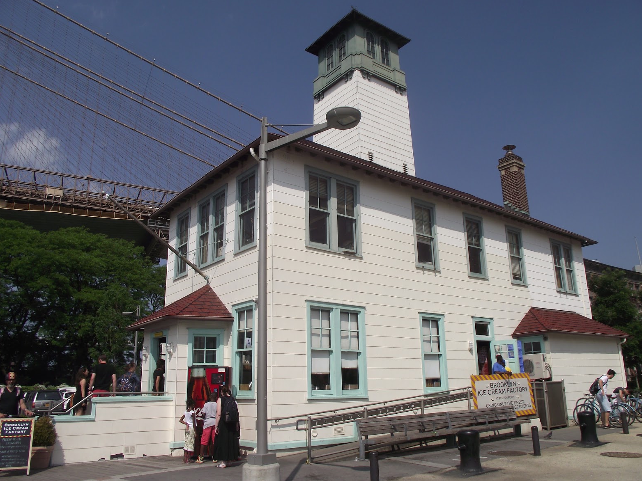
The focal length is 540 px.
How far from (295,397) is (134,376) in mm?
5782

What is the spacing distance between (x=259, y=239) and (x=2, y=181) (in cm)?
4914

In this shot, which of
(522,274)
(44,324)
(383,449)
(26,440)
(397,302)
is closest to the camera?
(26,440)

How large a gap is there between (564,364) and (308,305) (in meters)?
10.1

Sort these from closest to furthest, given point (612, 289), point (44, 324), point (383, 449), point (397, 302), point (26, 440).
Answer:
point (26, 440)
point (383, 449)
point (397, 302)
point (612, 289)
point (44, 324)

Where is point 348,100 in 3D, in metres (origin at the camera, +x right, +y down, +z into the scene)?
(1.32, -6.65, 25.53)

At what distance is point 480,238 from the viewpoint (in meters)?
18.2

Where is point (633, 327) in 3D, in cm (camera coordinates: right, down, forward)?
(1486, 414, 2553)

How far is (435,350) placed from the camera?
15564mm

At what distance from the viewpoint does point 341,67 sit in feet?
87.0

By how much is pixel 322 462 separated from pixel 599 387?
30.8 ft

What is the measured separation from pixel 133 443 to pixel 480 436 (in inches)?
351

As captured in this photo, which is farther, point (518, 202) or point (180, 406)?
point (518, 202)

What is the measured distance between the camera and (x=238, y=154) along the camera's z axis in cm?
1365

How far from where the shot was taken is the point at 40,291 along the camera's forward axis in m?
37.2

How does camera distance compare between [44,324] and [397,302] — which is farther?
[44,324]

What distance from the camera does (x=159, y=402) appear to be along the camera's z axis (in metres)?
13.0

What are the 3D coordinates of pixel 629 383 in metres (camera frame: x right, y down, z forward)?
(16.13, 7.48, 28.12)

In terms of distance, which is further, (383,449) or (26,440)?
(383,449)

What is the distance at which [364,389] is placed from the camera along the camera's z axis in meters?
13.4

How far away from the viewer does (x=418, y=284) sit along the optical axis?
618 inches

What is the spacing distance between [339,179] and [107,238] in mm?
38323

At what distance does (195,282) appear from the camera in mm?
16113
